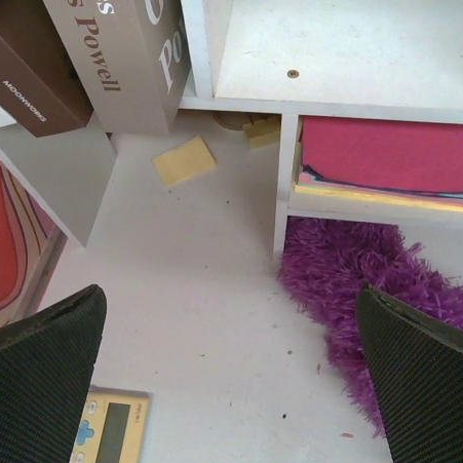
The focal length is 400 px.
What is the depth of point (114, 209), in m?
0.524
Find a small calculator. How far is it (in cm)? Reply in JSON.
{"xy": [105, 456], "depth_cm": 37.6}
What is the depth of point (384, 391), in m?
0.122
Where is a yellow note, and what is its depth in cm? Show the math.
Location: (189, 159)
Opposite edges: (159, 175), (208, 150)
Span in the image = √((208 - 159)² + (175 - 150)²) = 55 px
True span ≈ 7.6 cm
Depth = focal length · true span / span in the image = 400 · 7.6 / 55 = 55.3 cm
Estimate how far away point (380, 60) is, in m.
0.268
